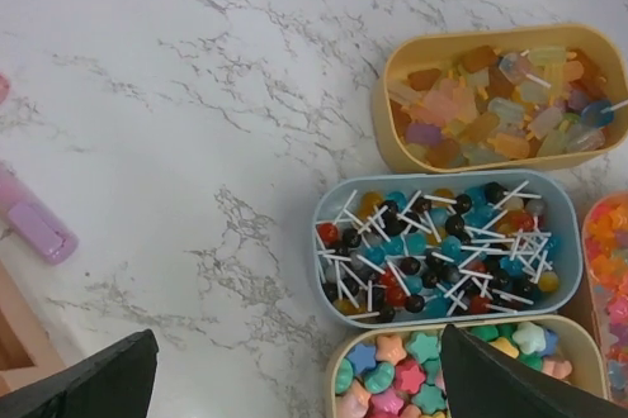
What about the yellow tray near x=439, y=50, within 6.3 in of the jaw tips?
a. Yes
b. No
b

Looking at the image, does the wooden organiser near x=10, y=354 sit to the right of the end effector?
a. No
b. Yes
a

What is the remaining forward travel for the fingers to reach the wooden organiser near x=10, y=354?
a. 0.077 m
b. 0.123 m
a

